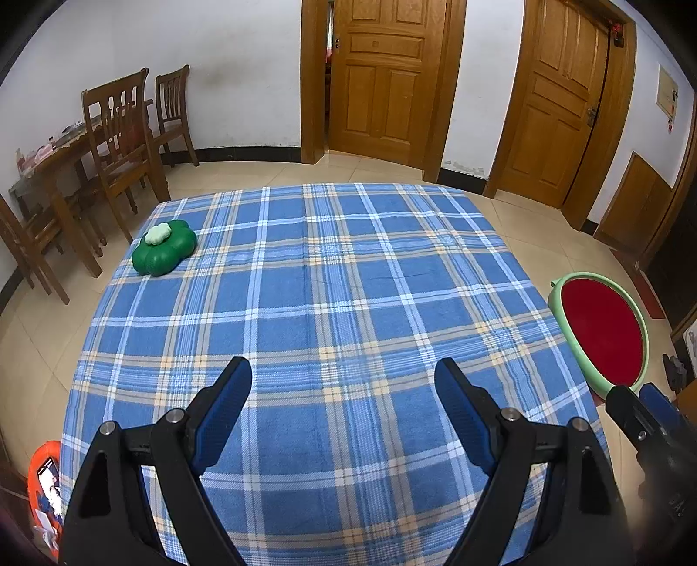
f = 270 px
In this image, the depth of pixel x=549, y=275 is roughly 113.3 cm.
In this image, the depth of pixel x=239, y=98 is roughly 146.2 cm.
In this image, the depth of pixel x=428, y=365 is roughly 21.5 cm.
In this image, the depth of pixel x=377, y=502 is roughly 14.0 cm.
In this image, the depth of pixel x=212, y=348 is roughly 21.7 cm.
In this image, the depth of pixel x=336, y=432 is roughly 17.7 cm.
